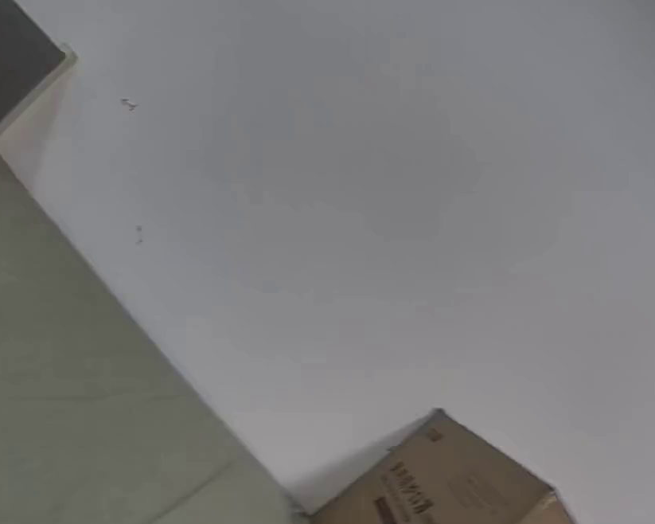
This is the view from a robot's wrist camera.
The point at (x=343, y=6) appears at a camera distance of 1313 millimeters.
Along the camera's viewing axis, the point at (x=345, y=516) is 1060 millimeters out.
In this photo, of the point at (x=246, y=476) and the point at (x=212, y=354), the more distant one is the point at (x=212, y=354).
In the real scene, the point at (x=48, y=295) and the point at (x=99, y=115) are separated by 756 millimeters, point to point.
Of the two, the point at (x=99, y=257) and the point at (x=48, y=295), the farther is the point at (x=99, y=257).
